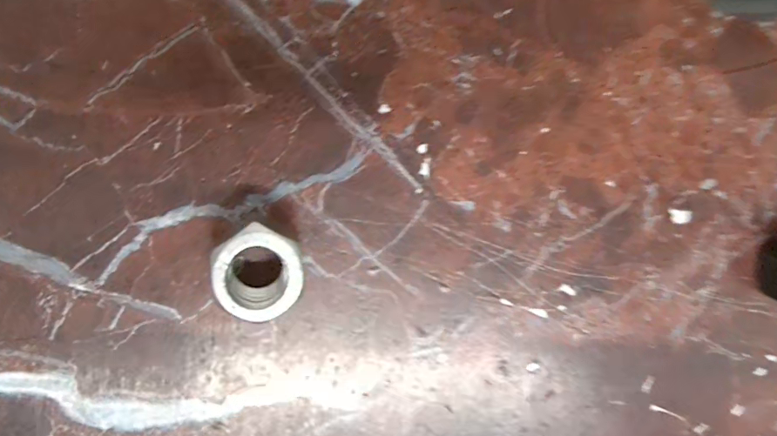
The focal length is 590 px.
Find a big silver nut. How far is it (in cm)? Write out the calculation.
Position in the image: (254, 259)
Endpoints: (219, 303), (297, 244)
Size in pixels = sqrt((297 - 219)^2 + (303 - 244)^2) = 98 px
Actual size ≈ 2.5 cm
Distance from the camera = focal length * actual size / size in pixels = 590 * 2.5 / 98 = 15.1 cm
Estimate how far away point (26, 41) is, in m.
0.15
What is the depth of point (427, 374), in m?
0.18
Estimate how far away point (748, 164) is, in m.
0.19
